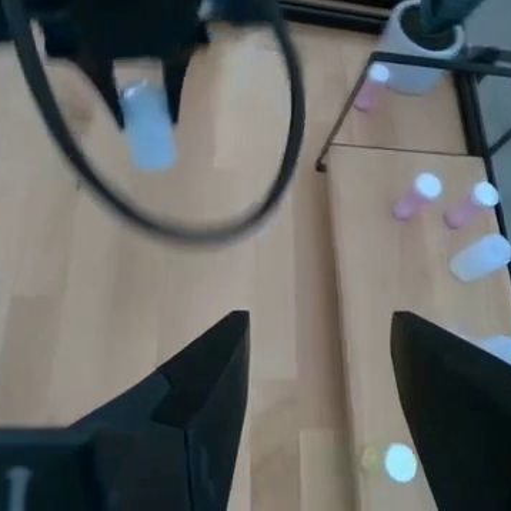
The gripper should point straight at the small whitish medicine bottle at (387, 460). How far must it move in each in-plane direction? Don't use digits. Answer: right: eight centimetres / down: twenty-two centimetres
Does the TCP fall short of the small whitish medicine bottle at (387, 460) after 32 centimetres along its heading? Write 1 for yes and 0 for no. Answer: 0
